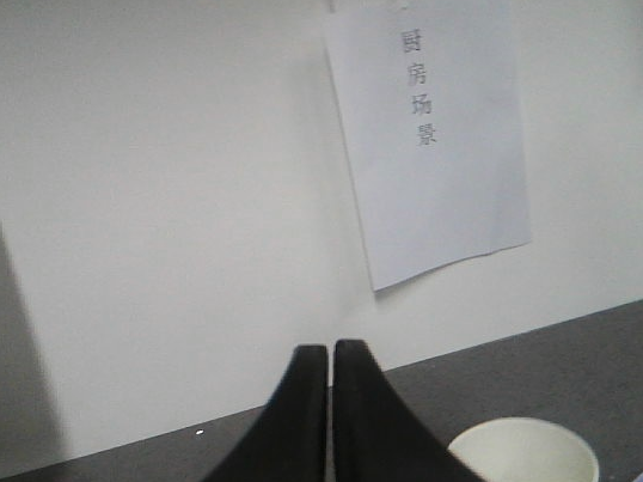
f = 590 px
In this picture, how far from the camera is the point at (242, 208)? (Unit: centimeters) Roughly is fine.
63 cm
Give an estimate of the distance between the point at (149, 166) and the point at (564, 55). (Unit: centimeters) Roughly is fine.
45 cm
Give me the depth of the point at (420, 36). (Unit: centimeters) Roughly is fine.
59 cm
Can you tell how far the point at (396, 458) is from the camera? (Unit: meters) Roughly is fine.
0.08 m
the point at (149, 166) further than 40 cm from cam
Yes
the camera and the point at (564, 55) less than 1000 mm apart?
Yes
